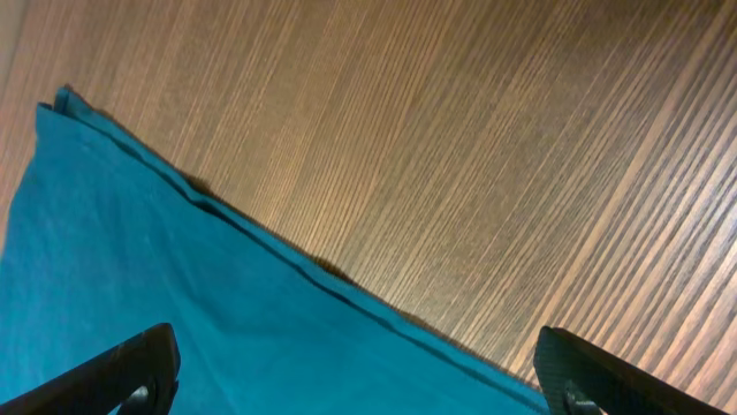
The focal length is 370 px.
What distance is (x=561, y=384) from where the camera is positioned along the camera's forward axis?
8.4 centimetres

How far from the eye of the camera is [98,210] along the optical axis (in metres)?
0.32

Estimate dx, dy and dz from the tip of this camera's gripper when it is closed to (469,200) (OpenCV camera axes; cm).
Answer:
(6.1, -3.8, 12.5)

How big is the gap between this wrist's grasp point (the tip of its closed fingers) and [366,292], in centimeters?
15.1

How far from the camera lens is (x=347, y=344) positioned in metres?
0.25

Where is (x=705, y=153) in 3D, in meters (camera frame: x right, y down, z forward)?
(0.168, -0.026, 0.183)

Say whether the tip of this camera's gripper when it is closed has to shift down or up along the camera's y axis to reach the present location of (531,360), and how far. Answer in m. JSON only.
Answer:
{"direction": "down", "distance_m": 0.053}

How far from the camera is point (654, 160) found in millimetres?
190

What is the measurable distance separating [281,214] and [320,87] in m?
0.09

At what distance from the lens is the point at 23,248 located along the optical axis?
0.35 metres

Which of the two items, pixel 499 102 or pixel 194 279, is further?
pixel 194 279

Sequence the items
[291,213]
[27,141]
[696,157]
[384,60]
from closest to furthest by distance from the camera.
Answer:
1. [696,157]
2. [384,60]
3. [291,213]
4. [27,141]

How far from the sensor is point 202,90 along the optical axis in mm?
281

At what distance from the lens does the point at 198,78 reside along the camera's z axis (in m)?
0.28

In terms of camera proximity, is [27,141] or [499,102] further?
[27,141]

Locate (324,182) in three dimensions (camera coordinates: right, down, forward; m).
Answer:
(-0.027, -0.016, 0.250)

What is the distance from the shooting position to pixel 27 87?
0.35m

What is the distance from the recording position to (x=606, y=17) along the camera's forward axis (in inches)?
7.67

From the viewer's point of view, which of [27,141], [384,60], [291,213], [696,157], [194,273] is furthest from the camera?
[27,141]

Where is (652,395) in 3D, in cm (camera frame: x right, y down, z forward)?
(4.7, 3.1, 6.1)

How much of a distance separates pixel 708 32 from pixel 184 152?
328mm

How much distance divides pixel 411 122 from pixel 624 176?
0.390ft

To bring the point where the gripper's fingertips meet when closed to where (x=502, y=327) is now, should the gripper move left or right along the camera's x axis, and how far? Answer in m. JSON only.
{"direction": "right", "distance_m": 0.080}

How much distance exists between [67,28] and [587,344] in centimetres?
44.0

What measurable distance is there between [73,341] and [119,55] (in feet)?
0.83
